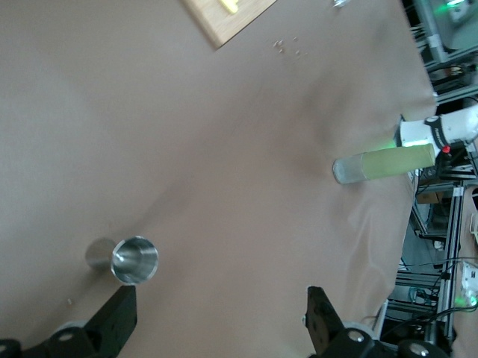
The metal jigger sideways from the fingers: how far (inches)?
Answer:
Left: 4.2 inches
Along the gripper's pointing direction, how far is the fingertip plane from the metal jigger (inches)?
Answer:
Roughly 5.4 inches
